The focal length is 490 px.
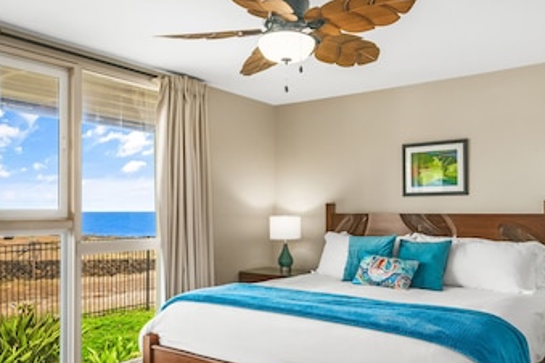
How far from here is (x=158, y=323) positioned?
3032 mm

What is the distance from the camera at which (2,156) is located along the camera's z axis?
10.8 feet

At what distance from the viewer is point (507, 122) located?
154 inches

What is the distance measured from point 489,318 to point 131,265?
3032mm

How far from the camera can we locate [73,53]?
3693 millimetres

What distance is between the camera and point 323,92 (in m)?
4.80

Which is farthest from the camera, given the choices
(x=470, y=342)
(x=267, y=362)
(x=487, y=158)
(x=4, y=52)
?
(x=487, y=158)

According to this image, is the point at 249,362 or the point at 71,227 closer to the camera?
the point at 249,362

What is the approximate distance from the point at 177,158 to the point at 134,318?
166cm

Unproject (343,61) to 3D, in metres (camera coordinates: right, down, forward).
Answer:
(0.40, -0.66, 2.83)

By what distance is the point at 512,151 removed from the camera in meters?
3.87

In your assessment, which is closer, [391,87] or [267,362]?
[267,362]

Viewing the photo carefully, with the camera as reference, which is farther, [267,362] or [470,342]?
[267,362]

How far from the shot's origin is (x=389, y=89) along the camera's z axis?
15.0 feet

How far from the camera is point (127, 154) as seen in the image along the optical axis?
13.4 feet

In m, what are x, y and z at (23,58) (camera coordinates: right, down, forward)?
(-1.63, -0.79, 3.43)

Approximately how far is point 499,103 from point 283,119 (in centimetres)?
218

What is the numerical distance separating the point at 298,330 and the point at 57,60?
2528 millimetres

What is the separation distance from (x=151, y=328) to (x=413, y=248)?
6.38ft

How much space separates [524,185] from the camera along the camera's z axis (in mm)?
3795

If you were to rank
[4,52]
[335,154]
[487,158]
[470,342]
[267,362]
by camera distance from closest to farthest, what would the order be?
[470,342], [267,362], [4,52], [487,158], [335,154]

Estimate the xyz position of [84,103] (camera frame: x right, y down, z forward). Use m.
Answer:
(-1.39, -0.56, 3.83)

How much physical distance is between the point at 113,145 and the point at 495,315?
3.03 metres
